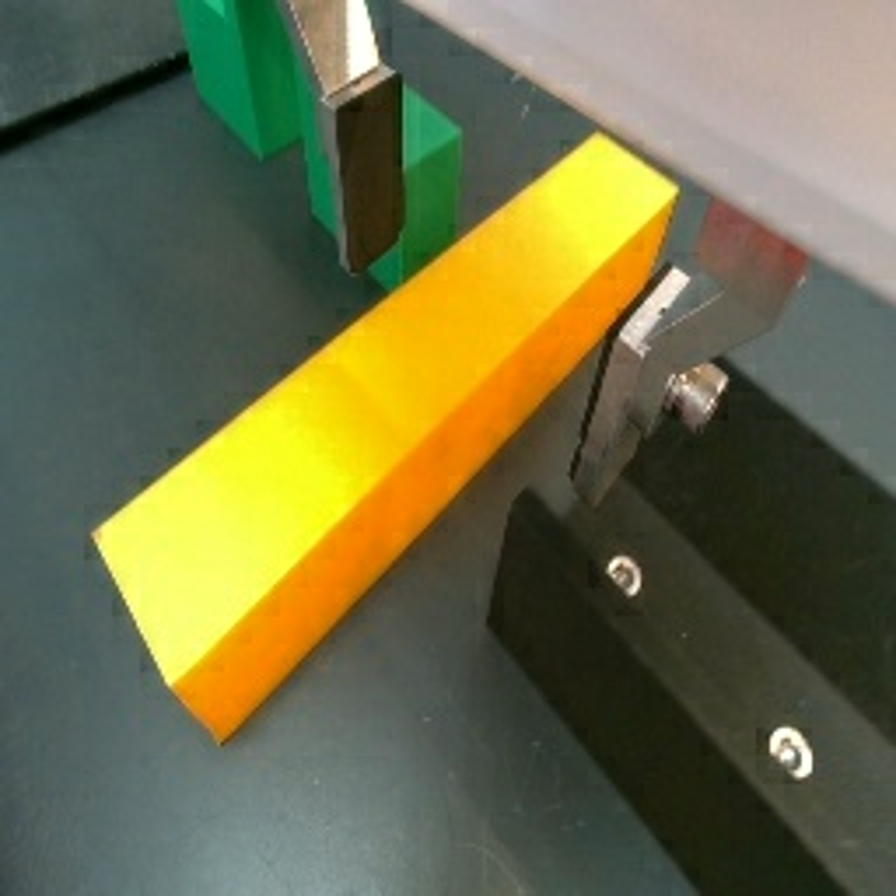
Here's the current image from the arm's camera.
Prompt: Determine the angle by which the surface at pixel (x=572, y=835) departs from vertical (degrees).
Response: 90

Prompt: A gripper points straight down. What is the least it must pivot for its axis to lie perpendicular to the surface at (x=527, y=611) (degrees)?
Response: 89

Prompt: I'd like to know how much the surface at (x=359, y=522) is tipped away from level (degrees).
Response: 89

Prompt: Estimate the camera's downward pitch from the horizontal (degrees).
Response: 53

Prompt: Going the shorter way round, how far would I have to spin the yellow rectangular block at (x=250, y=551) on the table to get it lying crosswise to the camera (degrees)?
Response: 44

